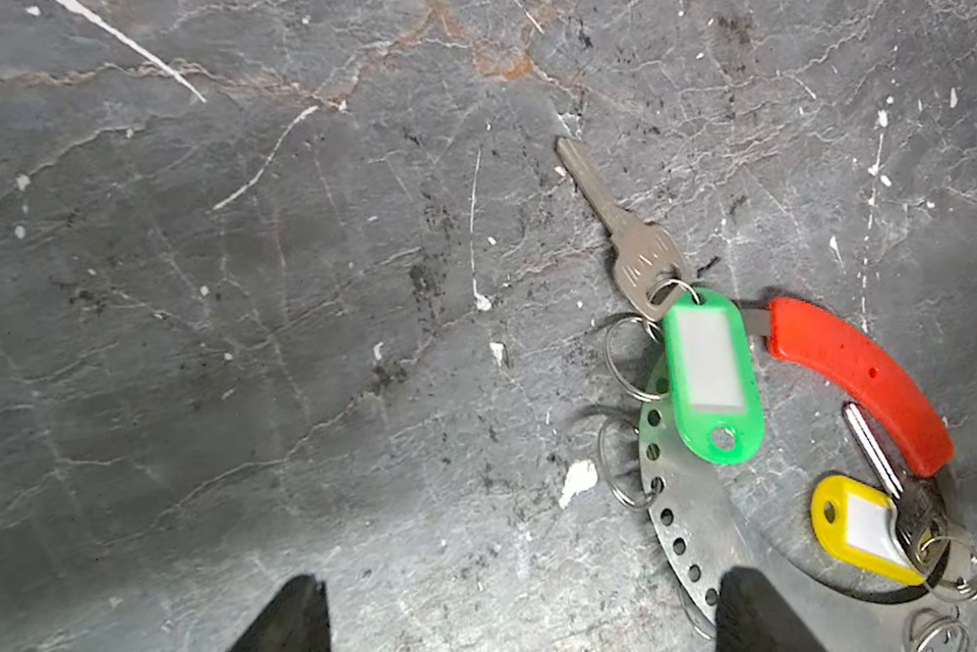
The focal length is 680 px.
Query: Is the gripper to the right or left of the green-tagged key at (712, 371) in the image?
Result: left
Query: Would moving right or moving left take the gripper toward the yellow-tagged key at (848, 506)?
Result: right
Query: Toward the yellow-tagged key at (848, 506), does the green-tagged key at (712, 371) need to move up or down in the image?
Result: down
